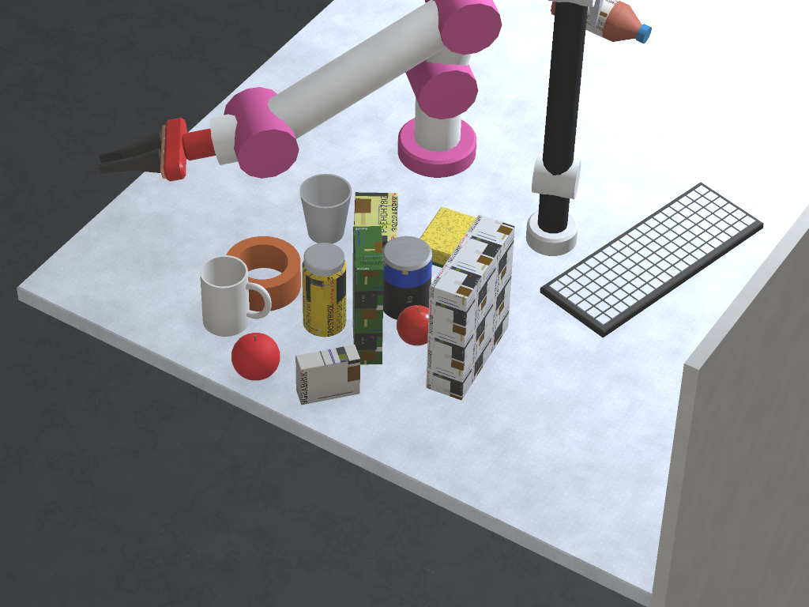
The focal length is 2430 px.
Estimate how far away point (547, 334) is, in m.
3.56
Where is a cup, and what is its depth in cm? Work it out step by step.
Pixel: (325, 206)
Endpoints: (303, 209), (348, 209)
Size in pixels = 348 − 303 = 45 px
Actual size ≈ 6.6 cm
Depth = focal length × actual size ÷ size in pixels = 2430 × 6.6 ÷ 45 = 356.4 cm
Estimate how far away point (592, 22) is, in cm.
393.9
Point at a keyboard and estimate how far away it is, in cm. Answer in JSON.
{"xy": [651, 259], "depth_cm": 365.8}
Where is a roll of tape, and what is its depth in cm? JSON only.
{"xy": [273, 259], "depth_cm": 363.8}
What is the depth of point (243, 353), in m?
3.44
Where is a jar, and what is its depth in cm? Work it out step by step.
Pixel: (324, 289)
Endpoints: (302, 289), (345, 289)
Size in pixels = 345 − 302 = 43 px
Actual size ≈ 6.1 cm
Depth = focal length × actual size ÷ size in pixels = 2430 × 6.1 ÷ 43 = 344.7 cm
